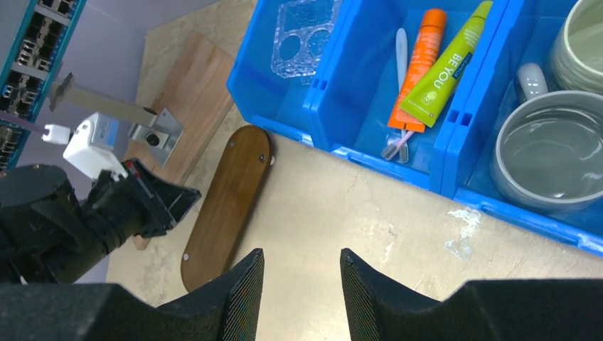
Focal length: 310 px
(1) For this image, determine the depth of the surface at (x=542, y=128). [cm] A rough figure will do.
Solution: 31 cm or so.
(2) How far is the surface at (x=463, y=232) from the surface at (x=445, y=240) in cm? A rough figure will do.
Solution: About 2 cm apart.
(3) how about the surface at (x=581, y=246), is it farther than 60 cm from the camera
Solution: No.
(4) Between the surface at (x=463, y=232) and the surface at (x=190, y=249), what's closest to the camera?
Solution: The surface at (x=463, y=232) is closer.
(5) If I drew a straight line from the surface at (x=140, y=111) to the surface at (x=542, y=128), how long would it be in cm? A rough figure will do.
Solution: Roughly 62 cm.
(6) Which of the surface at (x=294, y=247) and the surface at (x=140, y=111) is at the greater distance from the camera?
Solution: It's the surface at (x=140, y=111).
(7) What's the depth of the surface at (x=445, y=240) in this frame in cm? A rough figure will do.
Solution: Approximately 36 cm.
